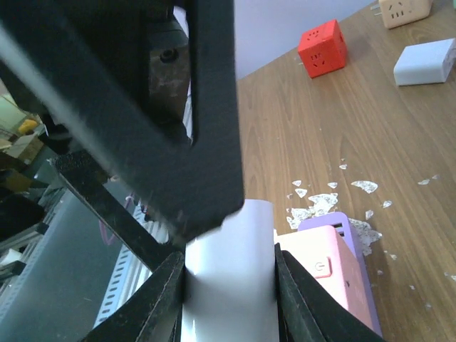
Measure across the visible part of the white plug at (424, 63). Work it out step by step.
Real size ≈ 5.0 cm
Endpoints: (423, 43), (426, 83)
Apparent size = √((426 - 423)² + (83 - 43)²) = 40 px
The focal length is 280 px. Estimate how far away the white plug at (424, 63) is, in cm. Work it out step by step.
Depth = focal length · real size / apparent size = 280 · 5.0 / 40 = 35.0 cm
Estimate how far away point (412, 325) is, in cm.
20.2
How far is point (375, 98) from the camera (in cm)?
36.7
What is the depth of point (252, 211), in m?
0.081
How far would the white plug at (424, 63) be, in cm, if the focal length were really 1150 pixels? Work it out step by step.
Depth = focal length · real size / apparent size = 1150 · 5.0 / 40 = 143.8 cm
